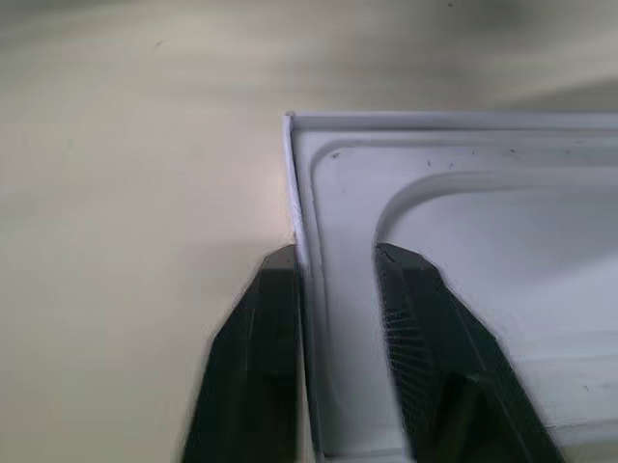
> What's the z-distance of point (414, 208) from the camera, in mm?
111 mm.
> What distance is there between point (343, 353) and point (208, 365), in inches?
1.4 in.
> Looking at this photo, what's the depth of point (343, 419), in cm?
8.3 cm.
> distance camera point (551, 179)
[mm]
121 mm.
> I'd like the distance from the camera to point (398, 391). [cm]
7.4 cm.
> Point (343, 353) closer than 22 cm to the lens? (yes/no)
Yes.
